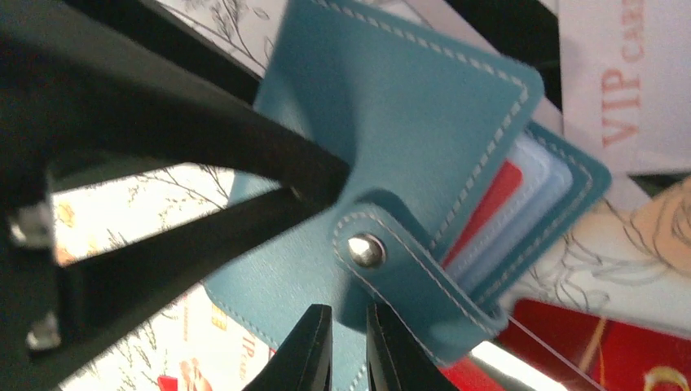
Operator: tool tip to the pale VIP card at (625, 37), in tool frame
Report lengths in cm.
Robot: 5.5 cm to the right; 7.1 cm up; 0.8 cm forward
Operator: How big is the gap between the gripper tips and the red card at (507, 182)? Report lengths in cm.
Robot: 5.3 cm
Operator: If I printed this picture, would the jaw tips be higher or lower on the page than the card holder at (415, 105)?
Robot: lower
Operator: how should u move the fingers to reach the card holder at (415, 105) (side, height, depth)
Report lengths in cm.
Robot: 1.3 cm to the right; 5.7 cm up; 0.7 cm forward
